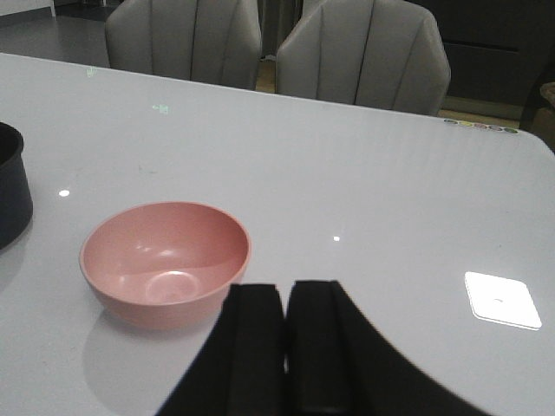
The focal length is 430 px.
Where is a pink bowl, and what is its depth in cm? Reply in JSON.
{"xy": [160, 263], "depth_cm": 40.0}
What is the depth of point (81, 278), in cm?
39.5
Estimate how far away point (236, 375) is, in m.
0.082
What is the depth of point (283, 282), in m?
0.411
